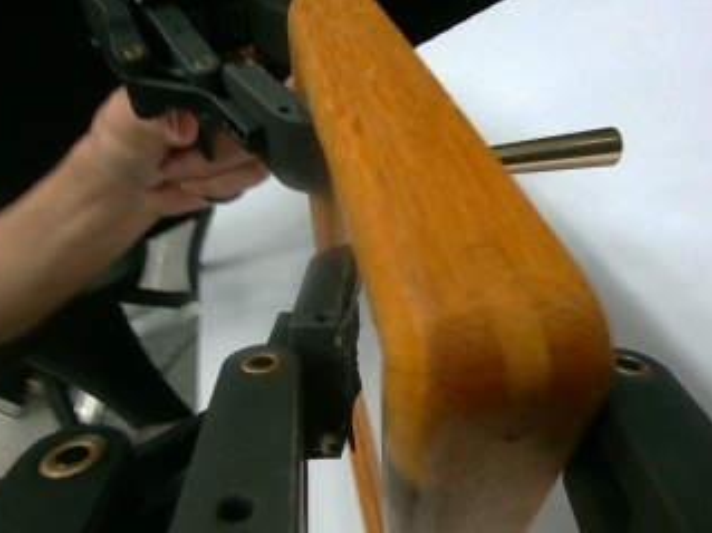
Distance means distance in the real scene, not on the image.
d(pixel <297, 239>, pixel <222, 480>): 30.4 cm
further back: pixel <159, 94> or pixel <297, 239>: Pixel <297, 239>
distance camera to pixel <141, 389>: 47.4 cm
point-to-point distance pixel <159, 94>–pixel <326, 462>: 17.0 cm
